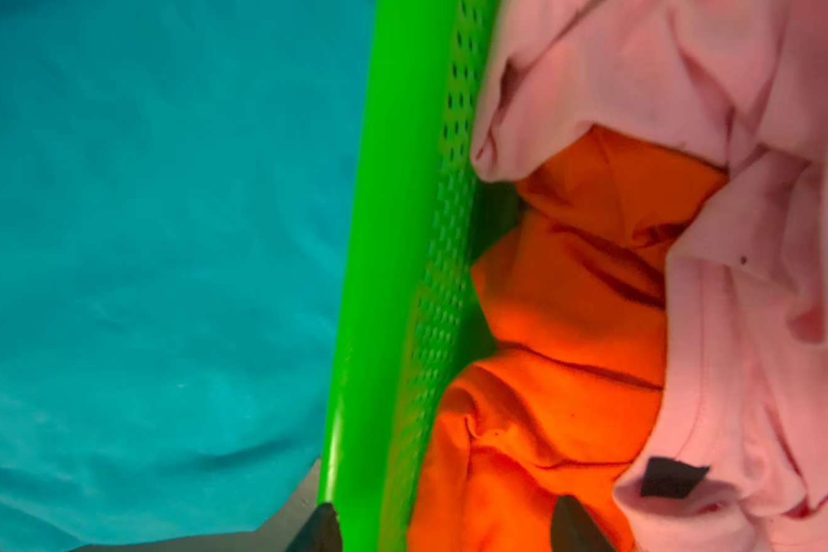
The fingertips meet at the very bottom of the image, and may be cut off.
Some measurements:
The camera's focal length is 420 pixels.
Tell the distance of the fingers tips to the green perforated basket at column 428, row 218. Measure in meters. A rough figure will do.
0.08

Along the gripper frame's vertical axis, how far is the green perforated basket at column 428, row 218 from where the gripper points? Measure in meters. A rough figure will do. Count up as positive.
0.05

